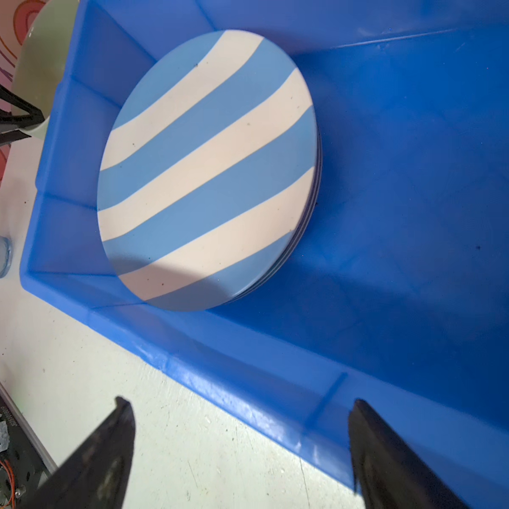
(1) Look at the blue plastic bin near (465, 295): is the striped plate near (211, 166) to its left or its right in the photo?
(A) right
(B) left
Solution: (B)
(2) The striped plate near (211, 166) remains still. In the picture, must the blue plastic bin near (465, 295) travel down or up to get to it?
(A) down
(B) up
Solution: (B)
